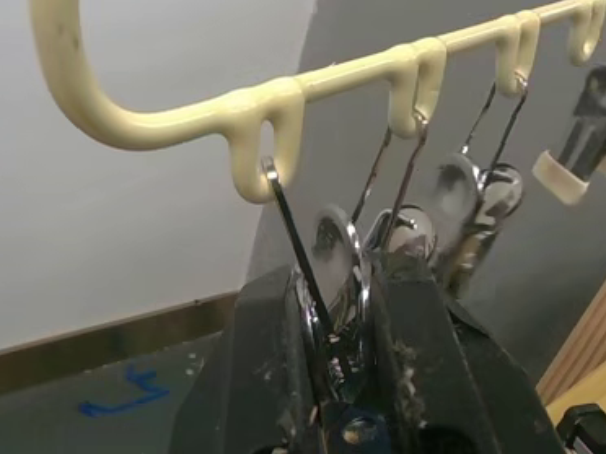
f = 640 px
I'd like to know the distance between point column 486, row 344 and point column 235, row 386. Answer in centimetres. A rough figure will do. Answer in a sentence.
Measured in 3D, the distance from point column 486, row 344 to point column 235, row 386 is 3 cm.

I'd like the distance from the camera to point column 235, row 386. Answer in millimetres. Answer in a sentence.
The depth of point column 235, row 386 is 73 mm.

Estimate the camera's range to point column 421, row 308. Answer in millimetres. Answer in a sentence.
From the viewpoint of this photo, point column 421, row 308 is 80 mm away.

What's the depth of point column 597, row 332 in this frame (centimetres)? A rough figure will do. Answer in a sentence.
The depth of point column 597, row 332 is 51 cm.

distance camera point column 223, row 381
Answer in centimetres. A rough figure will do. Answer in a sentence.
The z-distance from the camera to point column 223, row 381 is 7 cm.

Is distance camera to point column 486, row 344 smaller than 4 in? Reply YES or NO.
YES

